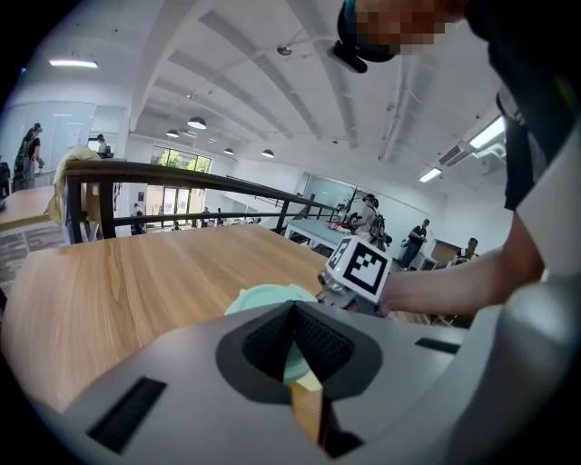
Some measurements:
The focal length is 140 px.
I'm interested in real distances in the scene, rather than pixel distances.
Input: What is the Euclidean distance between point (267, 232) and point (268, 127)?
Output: Approx. 5528mm
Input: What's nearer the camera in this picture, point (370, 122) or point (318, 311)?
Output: Point (318, 311)
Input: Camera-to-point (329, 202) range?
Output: Approx. 5317mm
